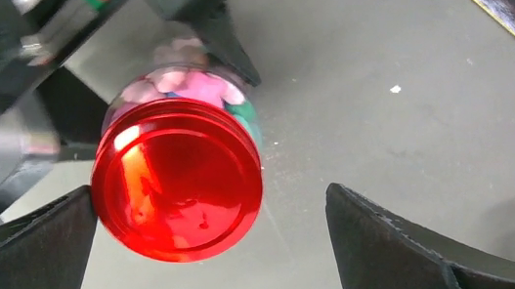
Q: Could you estimate how far the red lid is from the fingertips of the gripper?
A: 1.6 cm
